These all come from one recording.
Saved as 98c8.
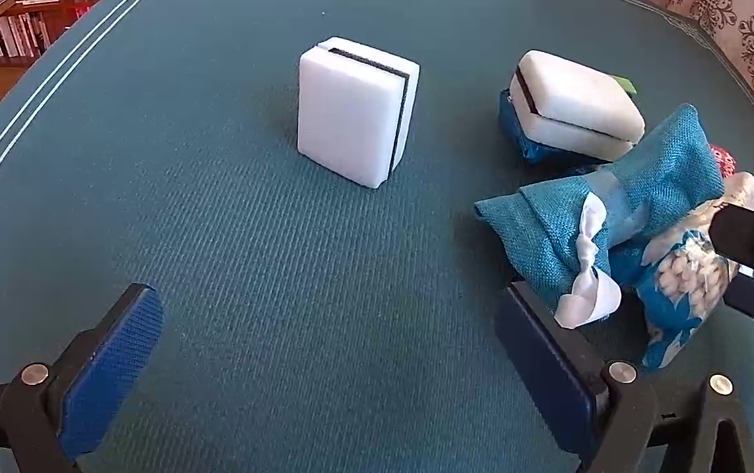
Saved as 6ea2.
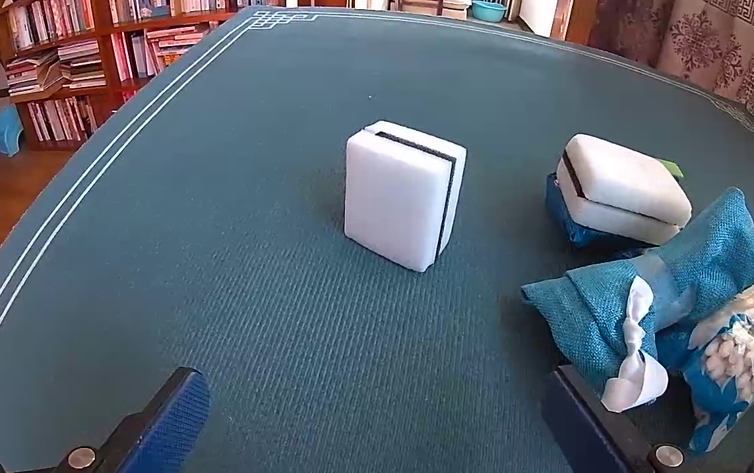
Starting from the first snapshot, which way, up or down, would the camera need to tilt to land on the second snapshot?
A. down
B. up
B

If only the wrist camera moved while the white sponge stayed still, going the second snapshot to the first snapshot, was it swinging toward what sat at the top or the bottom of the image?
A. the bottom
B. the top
A

